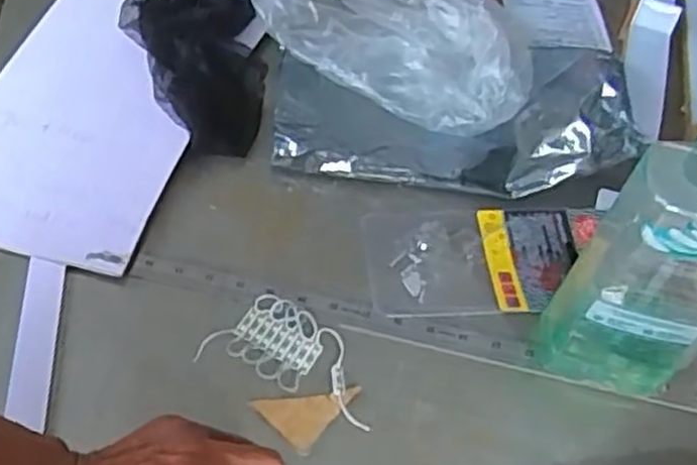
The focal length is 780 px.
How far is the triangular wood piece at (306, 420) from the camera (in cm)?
55.7
